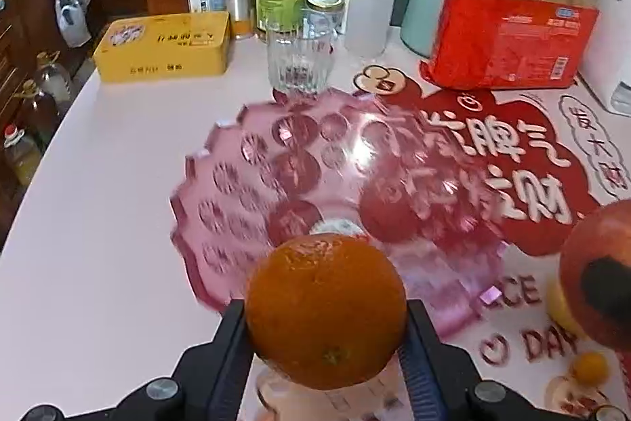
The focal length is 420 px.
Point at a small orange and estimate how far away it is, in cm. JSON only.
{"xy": [327, 296], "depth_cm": 9.8}
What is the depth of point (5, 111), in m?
1.124
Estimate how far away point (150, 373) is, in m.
0.300
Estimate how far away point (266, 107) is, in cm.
39.9
